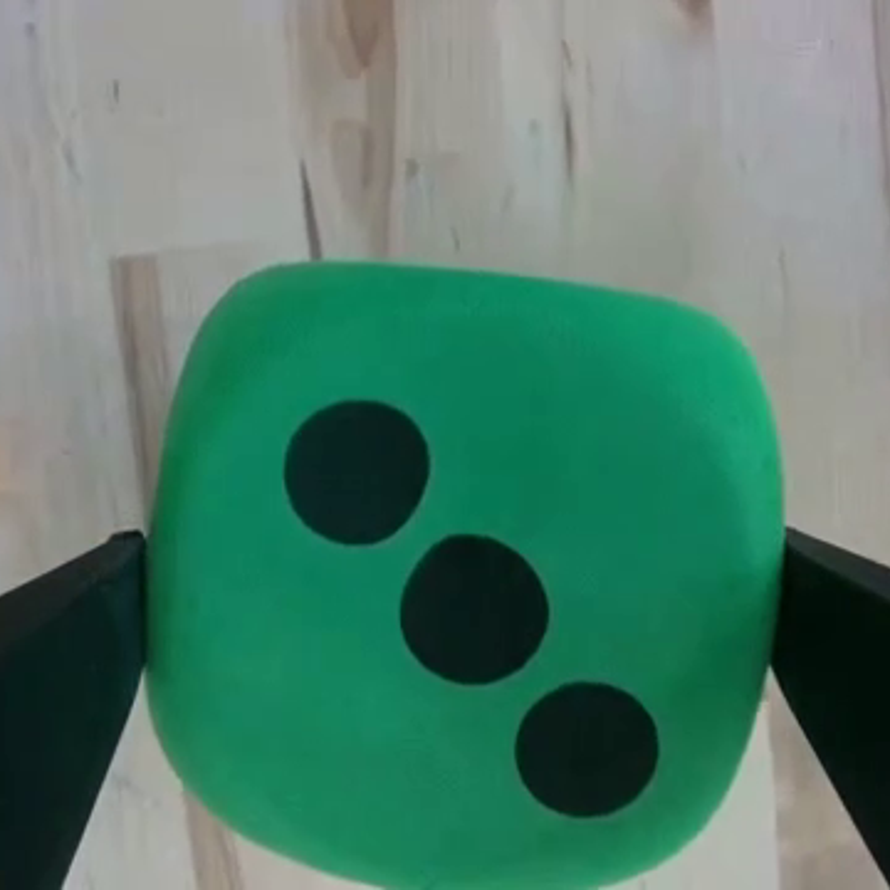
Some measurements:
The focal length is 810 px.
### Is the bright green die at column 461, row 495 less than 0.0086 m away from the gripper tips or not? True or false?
false

